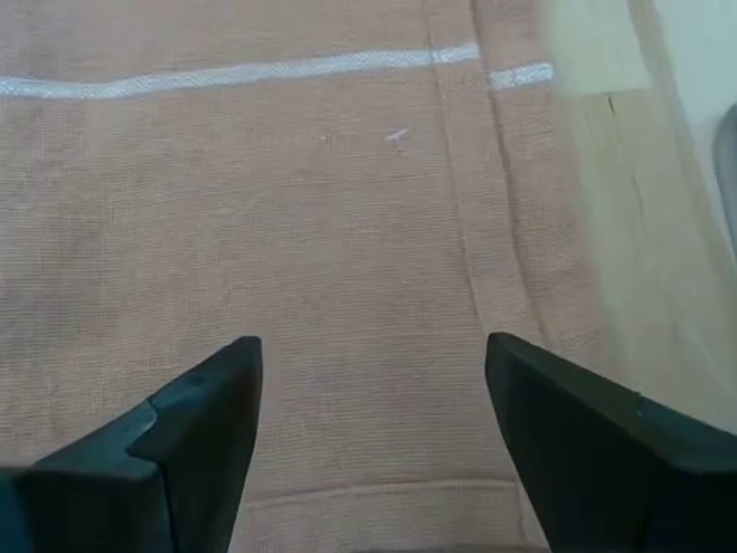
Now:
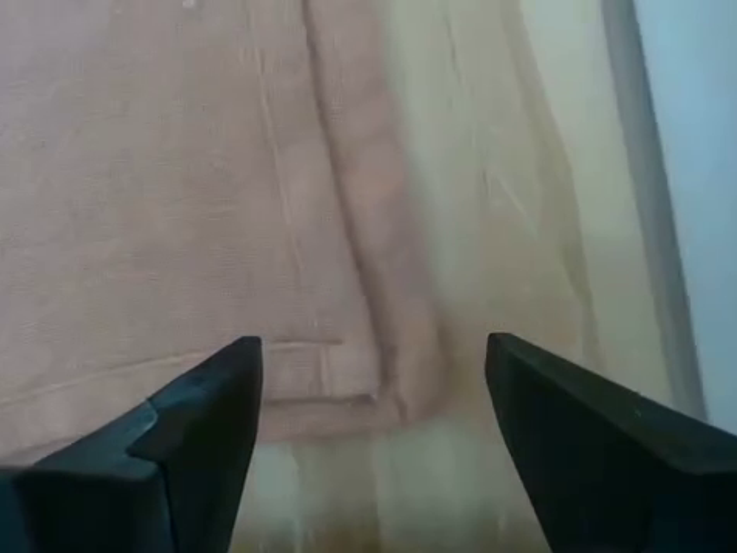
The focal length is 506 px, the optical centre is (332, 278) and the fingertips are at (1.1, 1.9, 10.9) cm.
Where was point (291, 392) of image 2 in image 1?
[489, 539]
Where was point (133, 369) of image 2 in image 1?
[313, 497]
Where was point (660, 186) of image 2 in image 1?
out of view
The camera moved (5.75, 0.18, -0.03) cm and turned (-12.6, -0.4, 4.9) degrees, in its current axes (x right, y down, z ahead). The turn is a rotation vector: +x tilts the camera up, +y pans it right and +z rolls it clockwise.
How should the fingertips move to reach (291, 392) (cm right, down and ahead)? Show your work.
Same point in image 1: (489, 539)
Lens distortion: small
Corrected for the turn = (489, 539) rotated by (12.6, 0.4, -4.9) degrees = (496, 398)
Disparity in x = 496 - 291 = 205 px
Pixels from centre = 496 - 332 = 164 px
Depth = (focal length × move right - pixels from centre × move ahead) / disparity = (506 × 5.75 - 164 × (-0.03)) / 205 = (2909.5 - (-4.92)) / 205 = 2914.42 / 205 = 14.2 cm
Right of the camera = (x - centre x) × depth / focal length = (291 - 332) × 14.2 / 506 = -1.2 cm
Down from the camera = (y - centre y) × depth / focal length = (392 - 278) × 14.2 / 506 = 3.2 cm
Offset = (right, down, depth) - fingertips = (-1.2, 3.2, 14.2) - (1.1, 1.9, 10.9) = (-2.3, 1.3, 3.3) cm
Would the fingertips close on that exact spot? no
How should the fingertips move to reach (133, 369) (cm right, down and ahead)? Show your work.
Same point in image 1: (313, 497)
Lens distortion: small
Corrected for the turn = (313, 497) rotated by (12.6, 0.4, -4.9) degrees = (331, 375)
Disparity in x = 331 - 133 = 198 px
Pixels from centre = 331 - 332 = -1 px
Depth = (focal length × move right - pixels from centre × move ahead) / disparity = (506 × 5.75 - (-1) × (-0.03)) / 198 = (2909.5 - 0.03) / 198 = 2909.47 / 198 = 14.7 cm
Right of the camera = (x - centre x) × depth / focal length = (133 - 332) × 14.7 / 506 = -5.8 cm
Down from the camera = (y - centre y) × depth / focal length = (369 - 278) × 14.7 / 506 = 2.6 cm
Offset = (right, down, depth) - fingertips = (-5.8, 2.6, 14.7) - (1.1, 1.9, 10.9) = (-6.9, 0.7, 3.8) cm
Would the fingertips close on that exact spot? no
